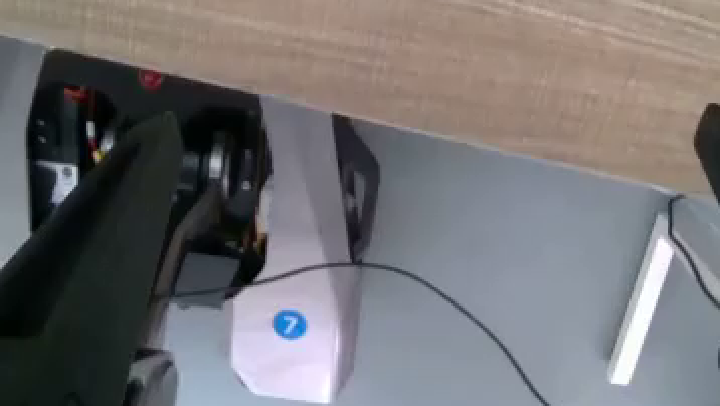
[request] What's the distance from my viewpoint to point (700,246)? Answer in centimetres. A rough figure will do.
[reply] 99 centimetres
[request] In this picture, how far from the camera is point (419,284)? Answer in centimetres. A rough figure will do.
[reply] 117 centimetres
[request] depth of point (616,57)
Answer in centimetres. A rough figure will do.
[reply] 28 centimetres
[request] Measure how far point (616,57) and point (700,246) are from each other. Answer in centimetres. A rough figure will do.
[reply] 84 centimetres
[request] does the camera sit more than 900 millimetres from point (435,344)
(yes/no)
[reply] Yes
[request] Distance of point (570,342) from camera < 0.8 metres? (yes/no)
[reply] No
